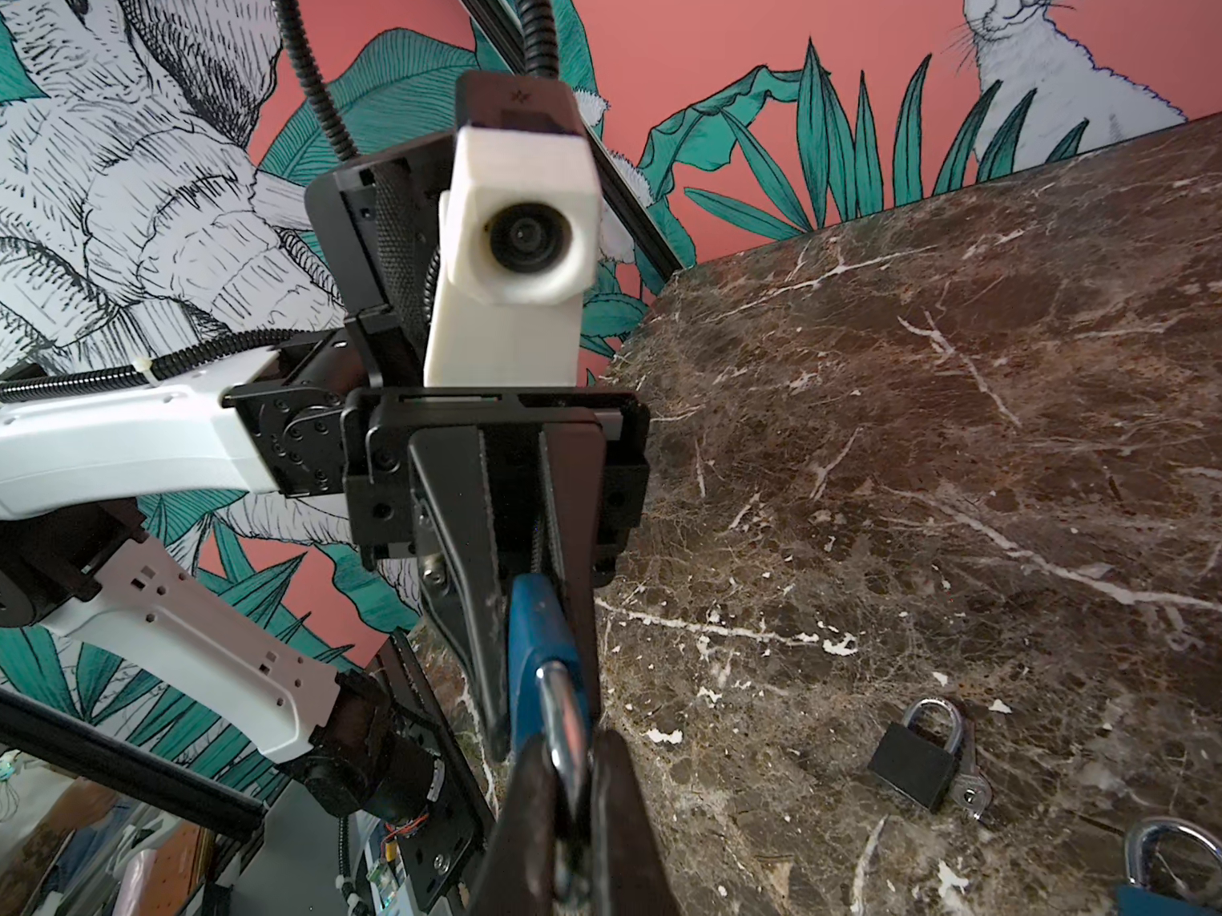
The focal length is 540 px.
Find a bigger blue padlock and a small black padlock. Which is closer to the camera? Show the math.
Bigger blue padlock: at (1145, 837), depth ≈ 21.1 cm
Small black padlock: at (910, 764), depth ≈ 27.1 cm
Compare the depths: 21.1 < 27.1
Closer: bigger blue padlock
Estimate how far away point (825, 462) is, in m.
0.44
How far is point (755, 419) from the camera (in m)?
0.54
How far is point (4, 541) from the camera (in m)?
0.30
